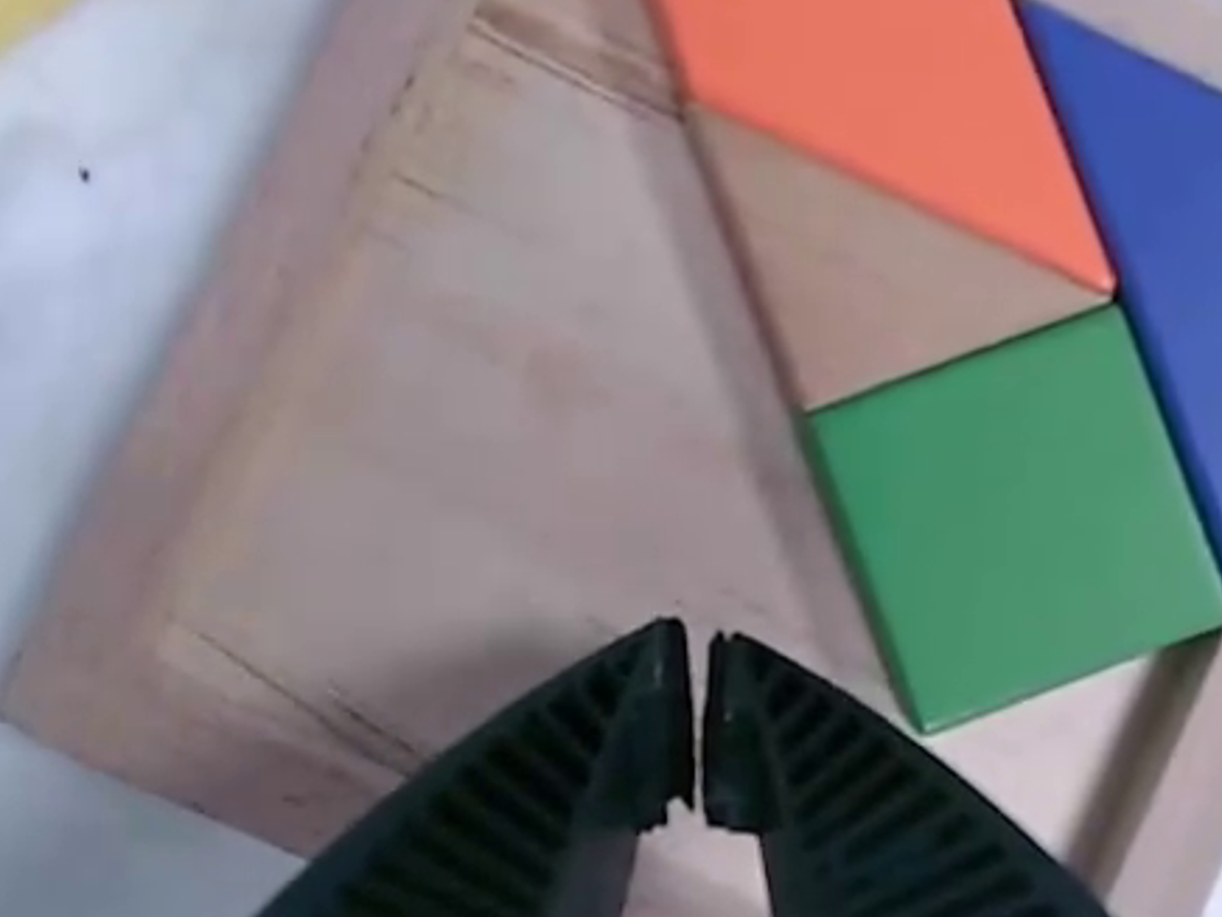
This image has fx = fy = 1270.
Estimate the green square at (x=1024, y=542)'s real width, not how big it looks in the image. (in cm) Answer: Maybe 3.5 centimeters.
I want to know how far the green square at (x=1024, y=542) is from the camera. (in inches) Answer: Maybe 5.1 inches.
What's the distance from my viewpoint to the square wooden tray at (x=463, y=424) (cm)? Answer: Looks like 13.7 centimeters.
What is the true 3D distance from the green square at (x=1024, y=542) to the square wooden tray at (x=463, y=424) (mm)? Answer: It comes to 60 millimeters.
